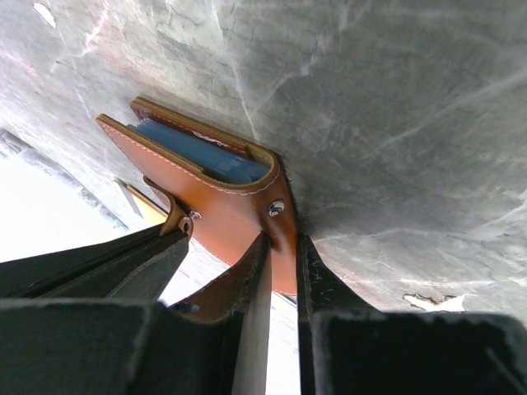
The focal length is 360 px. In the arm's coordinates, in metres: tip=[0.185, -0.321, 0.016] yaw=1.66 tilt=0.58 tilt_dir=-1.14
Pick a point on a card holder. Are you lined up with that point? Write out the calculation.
Card holder: at (238, 210)
Spot straight below the gripper: (297, 226)
Gap right in the picture ≈ -0.014 m
Gap up in the picture ≈ 0.028 m
Picture right, in the arm's axes = (cos(yaw), sin(yaw)) = (cos(1.66), sin(1.66)) = (-0.089, 0.996)
Picture up, in the arm's axes = (-sin(yaw), cos(yaw)) = (-0.996, -0.089)
Move = gap right * picture right + gap up * picture up = -0.014 * (-0.089, 0.996) + 0.028 * (-0.996, -0.089) = (-0.027, -0.016) m
Goal = tip + move = (0.185, -0.321) + (-0.027, -0.016) = (0.158, -0.337) m
Distance to move = sqrt((-0.027)^2 + (-0.016)^2) = 0.031 m
Lined up (within 0.02 m)? 0.031 >= 0.02, so no
